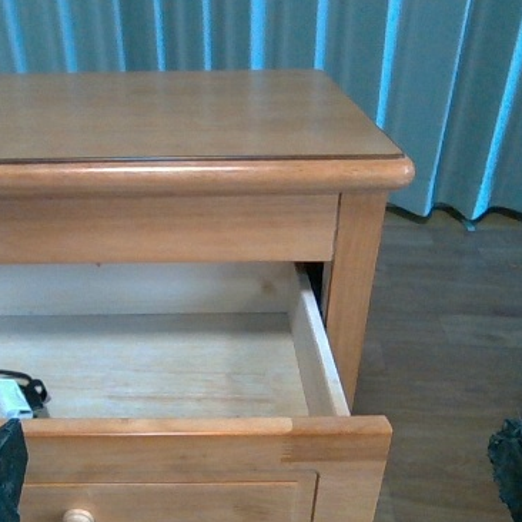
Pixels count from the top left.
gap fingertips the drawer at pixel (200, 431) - 219 millimeters
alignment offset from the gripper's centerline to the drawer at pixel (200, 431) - 11 millimeters to the left, 148 millimeters down
